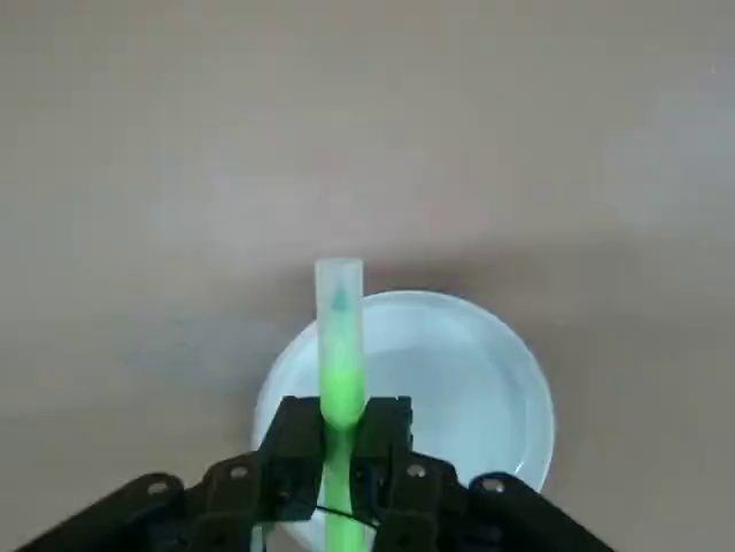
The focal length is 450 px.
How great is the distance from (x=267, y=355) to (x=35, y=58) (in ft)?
0.75

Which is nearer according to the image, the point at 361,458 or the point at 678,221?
the point at 361,458

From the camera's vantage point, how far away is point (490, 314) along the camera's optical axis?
0.27 metres

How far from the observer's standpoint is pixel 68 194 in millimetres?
274

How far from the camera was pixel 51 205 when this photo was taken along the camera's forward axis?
27.4cm

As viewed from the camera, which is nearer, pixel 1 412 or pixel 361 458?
pixel 361 458

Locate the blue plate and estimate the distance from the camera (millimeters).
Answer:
(481, 380), 284 millimeters

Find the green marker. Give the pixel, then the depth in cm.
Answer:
(339, 345), 13.6 cm

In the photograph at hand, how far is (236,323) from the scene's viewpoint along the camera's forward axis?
283 mm

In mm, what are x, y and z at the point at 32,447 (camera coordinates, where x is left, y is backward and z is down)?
(218, -284, 108)

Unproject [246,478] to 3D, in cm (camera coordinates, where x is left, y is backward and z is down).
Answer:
(2.9, -10.1, 4.5)

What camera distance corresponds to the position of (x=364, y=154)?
0.915 feet

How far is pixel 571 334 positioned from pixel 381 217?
0.479 feet

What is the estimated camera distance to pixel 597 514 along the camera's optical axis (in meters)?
0.30

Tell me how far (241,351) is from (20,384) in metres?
0.14

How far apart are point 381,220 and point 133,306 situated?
6.56 inches

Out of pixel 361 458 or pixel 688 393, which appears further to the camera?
pixel 688 393

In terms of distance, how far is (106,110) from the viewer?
0.890ft

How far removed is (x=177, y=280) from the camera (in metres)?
0.28
